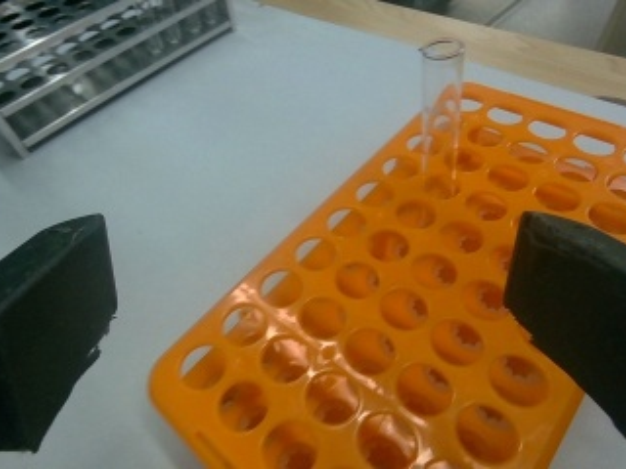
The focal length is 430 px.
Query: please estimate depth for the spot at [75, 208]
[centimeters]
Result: approximately 28.8 cm
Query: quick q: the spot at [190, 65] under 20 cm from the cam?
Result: no
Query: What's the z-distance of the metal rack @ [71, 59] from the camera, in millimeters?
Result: approximately 330 mm
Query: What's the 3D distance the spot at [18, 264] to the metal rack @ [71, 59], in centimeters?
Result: approximately 33.7 cm
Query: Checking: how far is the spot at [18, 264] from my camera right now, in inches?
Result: approximately 2.6 in
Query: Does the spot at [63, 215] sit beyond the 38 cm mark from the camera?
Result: no
